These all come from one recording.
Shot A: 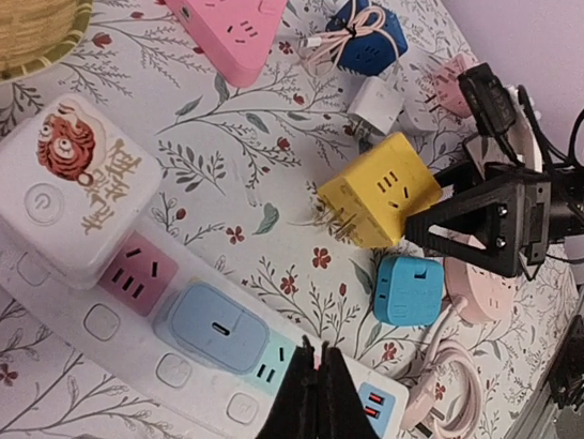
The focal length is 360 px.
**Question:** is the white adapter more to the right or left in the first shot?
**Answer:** left

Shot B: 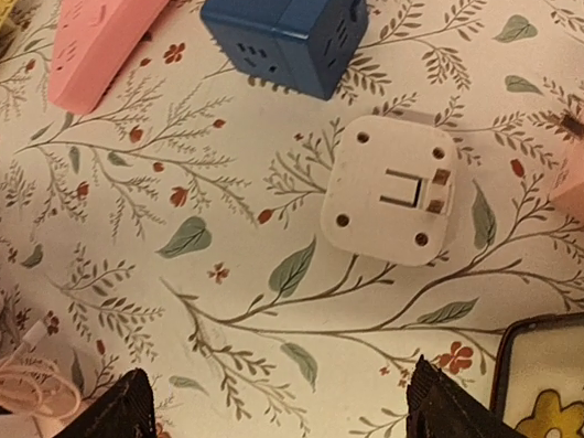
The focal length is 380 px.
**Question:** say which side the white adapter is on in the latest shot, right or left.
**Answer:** right

